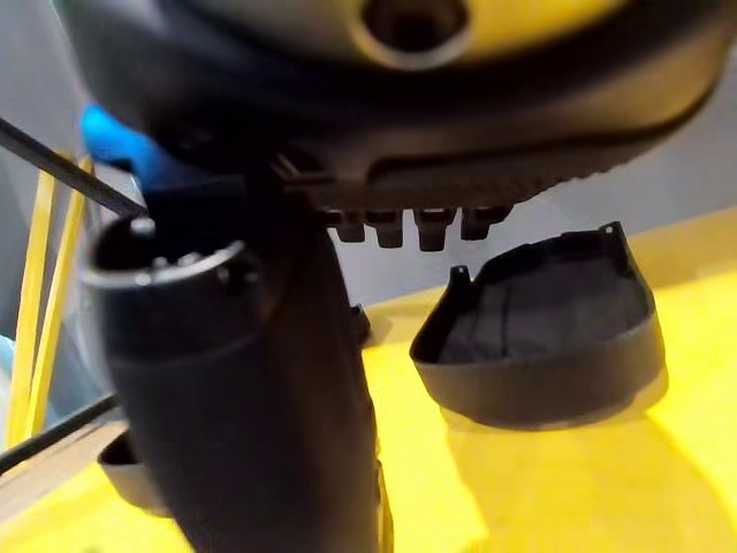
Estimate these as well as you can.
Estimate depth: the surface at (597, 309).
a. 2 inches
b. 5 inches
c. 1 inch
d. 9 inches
d.
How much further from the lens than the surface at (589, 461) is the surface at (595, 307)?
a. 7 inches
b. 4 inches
b.
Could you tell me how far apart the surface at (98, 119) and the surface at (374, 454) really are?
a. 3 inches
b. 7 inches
a.
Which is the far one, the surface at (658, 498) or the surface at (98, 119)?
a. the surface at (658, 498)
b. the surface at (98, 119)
a.
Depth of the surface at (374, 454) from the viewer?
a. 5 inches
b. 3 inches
b.
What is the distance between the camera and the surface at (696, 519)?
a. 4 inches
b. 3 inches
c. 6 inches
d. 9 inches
a.
